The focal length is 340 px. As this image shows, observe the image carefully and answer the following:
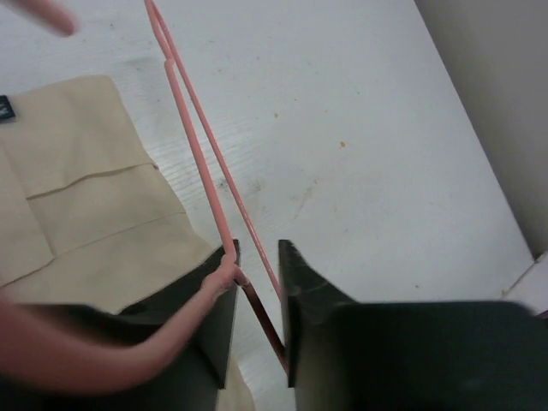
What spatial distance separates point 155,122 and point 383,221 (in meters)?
0.248

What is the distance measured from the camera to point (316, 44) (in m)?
0.367

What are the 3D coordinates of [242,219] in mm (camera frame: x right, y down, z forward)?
(-29, 8, 294)

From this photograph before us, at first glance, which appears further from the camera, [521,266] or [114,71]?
[521,266]

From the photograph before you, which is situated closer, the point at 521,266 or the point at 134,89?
the point at 134,89

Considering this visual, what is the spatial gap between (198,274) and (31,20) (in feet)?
0.891

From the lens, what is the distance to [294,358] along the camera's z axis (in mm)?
80

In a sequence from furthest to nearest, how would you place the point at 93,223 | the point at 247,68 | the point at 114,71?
the point at 247,68, the point at 114,71, the point at 93,223

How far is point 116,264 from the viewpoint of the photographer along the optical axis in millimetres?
220

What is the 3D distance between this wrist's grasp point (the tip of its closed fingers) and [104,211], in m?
0.129

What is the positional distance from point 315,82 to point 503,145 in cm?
30.9

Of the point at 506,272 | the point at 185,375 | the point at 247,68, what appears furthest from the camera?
the point at 506,272

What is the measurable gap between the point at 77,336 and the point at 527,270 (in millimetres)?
572

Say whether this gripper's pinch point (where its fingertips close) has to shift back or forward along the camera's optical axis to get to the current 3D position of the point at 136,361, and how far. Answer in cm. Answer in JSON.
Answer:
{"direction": "back", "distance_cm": 10.4}

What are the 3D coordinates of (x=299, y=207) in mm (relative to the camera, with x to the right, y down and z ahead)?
(22, -3, 321)

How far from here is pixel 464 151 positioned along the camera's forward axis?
44.7 cm

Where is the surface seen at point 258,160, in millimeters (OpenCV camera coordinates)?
(-17, -46, 311)

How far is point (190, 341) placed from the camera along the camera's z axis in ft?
0.203

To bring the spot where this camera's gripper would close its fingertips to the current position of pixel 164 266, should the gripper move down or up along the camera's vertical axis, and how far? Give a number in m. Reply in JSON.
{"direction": "down", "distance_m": 0.023}

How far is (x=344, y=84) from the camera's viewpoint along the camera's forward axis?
1.230 ft

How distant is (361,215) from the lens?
35.2 cm

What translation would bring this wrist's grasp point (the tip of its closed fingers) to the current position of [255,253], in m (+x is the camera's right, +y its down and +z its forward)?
(-0.012, 0.021, 0.145)

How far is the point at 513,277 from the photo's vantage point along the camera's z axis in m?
0.444

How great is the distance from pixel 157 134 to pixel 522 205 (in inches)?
19.77

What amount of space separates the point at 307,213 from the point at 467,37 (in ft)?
1.194

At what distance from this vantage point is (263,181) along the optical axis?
1.015 ft

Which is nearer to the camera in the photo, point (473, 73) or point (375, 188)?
point (375, 188)
